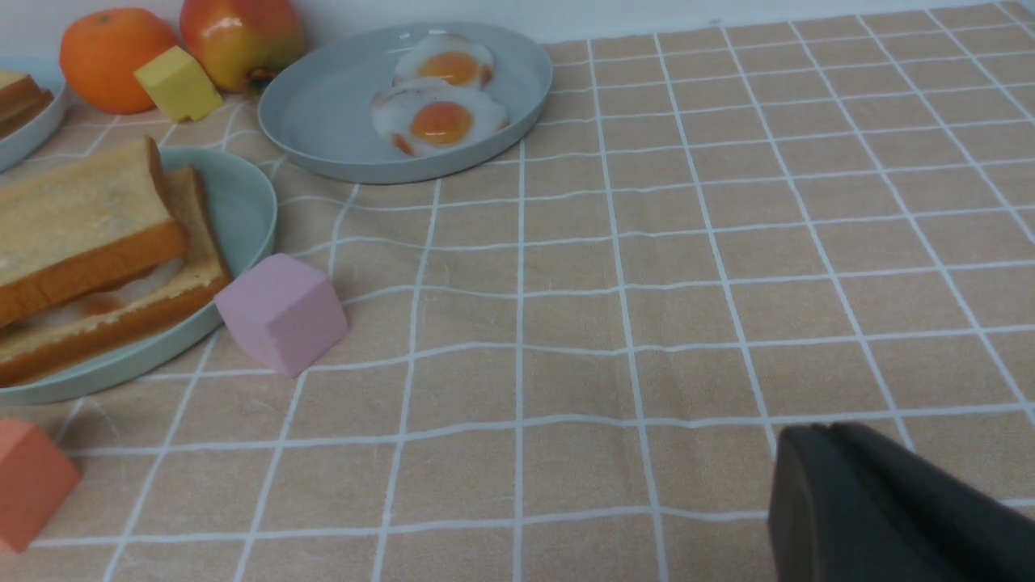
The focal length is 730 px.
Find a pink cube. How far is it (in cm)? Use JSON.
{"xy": [278, 305], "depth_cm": 32.3}
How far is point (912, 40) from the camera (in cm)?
53.6
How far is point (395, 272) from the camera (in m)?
0.38
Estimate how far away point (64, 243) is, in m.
0.34
